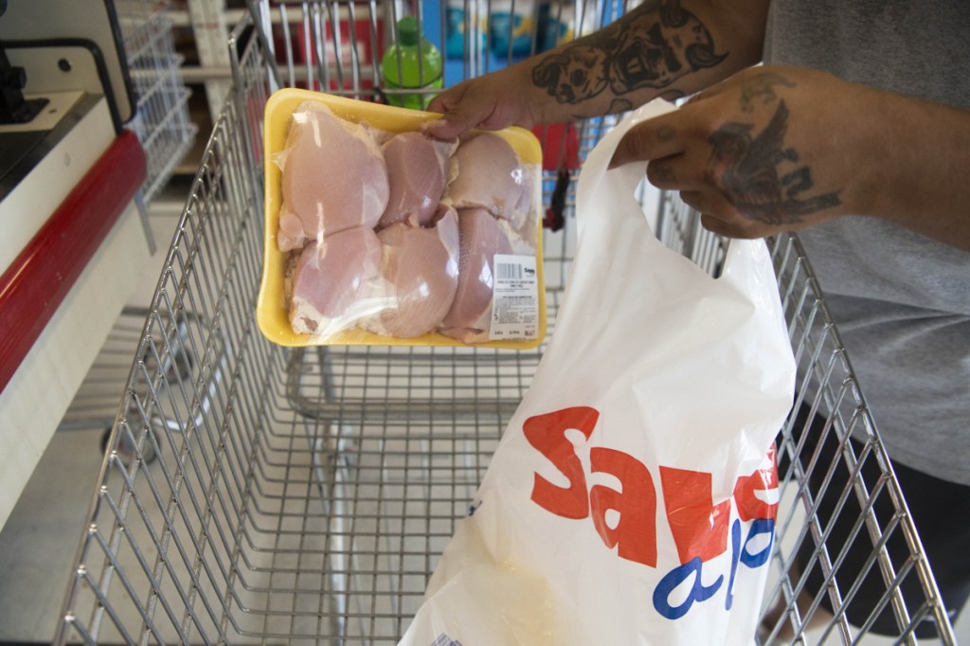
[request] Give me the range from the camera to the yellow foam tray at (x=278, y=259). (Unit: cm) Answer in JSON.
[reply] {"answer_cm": 94.7}
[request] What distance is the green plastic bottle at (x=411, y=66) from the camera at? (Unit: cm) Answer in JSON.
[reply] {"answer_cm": 124.5}
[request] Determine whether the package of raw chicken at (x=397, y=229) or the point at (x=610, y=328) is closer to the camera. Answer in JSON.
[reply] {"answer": "point at (x=610, y=328)"}
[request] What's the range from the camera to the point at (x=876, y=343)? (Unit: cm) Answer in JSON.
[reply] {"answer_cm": 96.5}
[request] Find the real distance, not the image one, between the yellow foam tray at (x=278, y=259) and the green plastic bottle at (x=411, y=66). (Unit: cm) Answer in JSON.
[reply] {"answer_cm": 40.7}
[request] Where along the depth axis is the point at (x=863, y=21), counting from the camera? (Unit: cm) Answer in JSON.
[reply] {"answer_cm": 85.4}
